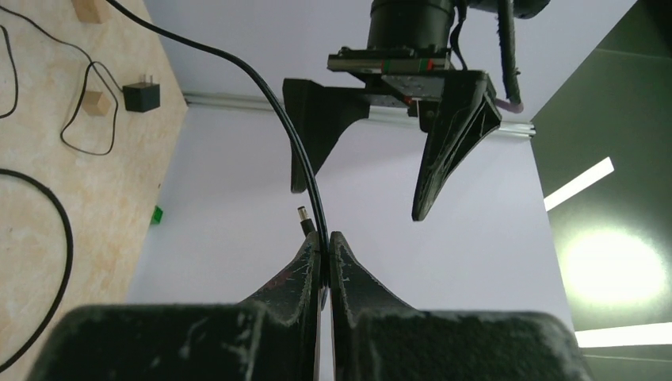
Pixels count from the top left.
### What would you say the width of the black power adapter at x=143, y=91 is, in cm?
~4.8 centimetres.

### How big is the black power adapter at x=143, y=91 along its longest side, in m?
~0.068 metres.

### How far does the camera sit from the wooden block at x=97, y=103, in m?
~0.483 metres.

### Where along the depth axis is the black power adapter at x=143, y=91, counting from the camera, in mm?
~592 millimetres.

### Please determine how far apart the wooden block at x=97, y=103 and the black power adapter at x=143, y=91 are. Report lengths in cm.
~12.0 centimetres.

